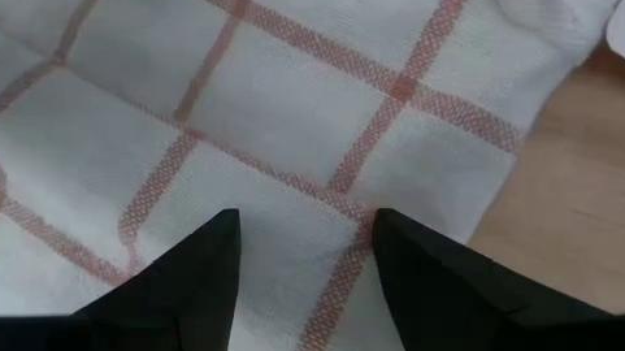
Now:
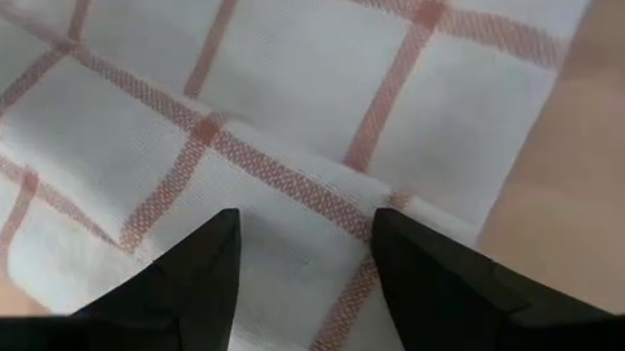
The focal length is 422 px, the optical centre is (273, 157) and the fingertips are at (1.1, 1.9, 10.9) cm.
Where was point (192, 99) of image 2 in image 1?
[176, 120]
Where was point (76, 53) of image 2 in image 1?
[66, 68]
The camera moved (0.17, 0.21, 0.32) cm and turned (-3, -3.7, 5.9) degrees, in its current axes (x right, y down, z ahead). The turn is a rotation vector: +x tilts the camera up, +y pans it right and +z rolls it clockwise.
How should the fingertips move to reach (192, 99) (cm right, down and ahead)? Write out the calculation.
Match in image 1: (176, 120)
Lens distortion: small
With the camera's turn undone = (176, 120) rotated by (3, 3.7, -5.9) degrees = (199, 107)
Disparity in y = 107 − 99 = 8 px, too small to triangulate
Depth by eye ≈ 13.1 cm
Right of the camera = (x − centre x) × depth / focal length = (192 − 273) × 13.1 / 422 = -2.5 cm
Down from the camera = (y − centre y) × depth / focal length = (99 − 157) × 13.1 / 422 = -1.8 cm
From the fingertips = (right, down, depth) − fingertips = (-2.5, -1.8, 13.1) − (1.1, 1.9, 10.9) = (-3.6, -3.7, 2.2) cm
Between the fingers? no
